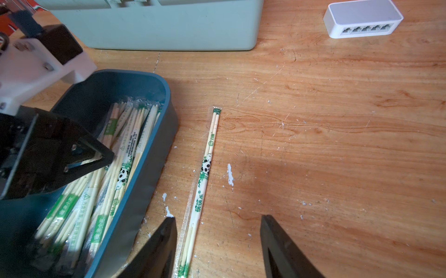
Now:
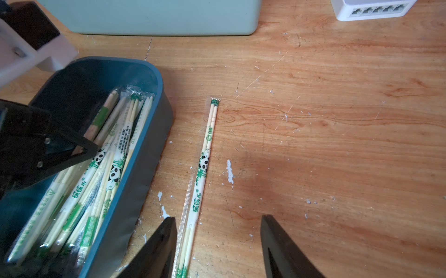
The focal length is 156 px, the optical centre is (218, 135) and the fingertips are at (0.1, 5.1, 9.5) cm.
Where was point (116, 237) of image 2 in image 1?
[123, 234]
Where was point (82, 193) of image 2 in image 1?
[93, 193]
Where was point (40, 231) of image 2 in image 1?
[54, 228]
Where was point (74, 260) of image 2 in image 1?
[86, 256]
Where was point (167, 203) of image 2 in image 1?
[171, 204]
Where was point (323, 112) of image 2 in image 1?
[317, 121]
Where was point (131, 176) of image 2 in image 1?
[139, 175]
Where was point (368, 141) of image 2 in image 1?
[360, 147]
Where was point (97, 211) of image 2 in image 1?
[106, 210]
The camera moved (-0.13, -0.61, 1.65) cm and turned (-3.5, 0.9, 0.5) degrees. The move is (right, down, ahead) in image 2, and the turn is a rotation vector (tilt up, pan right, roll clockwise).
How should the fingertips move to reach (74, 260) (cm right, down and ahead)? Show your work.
Match in image 1: (86, 256)
Lens distortion: small
Corrected for the turn = (86, 256) rotated by (3.5, -0.9, -0.5) degrees = (89, 244)
Shift in y = 244 - 260 = -16 px
Pixels from centre = 244 - 135 = 109 px
Depth = (focal length × move down - pixels from centre × move ahead) / shift = (156 × (-0.61) - 109 × 1.65) / (-16) = (-95.16 - 179.85) / (-16) = -275.01 / (-16) = 17.2 cm
Right of the camera ≈ -15.9 cm
Down from the camera ≈ 13.0 cm
Offset = (right, down, depth) - fingertips = (-15.9, 13.0, 17.2) - (0.1, 5.1, 9.5) = (-16.0, 7.9, 7.7) cm
Between the fingers? no
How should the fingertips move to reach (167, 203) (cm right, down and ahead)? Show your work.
Match in image 1: (171, 204)
Lens distortion: small
Corrected for the turn = (171, 204) rotated by (3.5, -0.9, -0.5) degrees = (170, 194)
Shift in y = 194 - 203 = -9 px, too small to triangulate
Depth ≈ 19.0 cm
Right of the camera ≈ -6.2 cm
Down from the camera ≈ 7.7 cm
Offset = (right, down, depth) - fingertips = (-6.2, 7.7, 19.0) - (0.1, 5.1, 9.5) = (-6.3, 2.6, 9.5) cm
Between the fingers? no
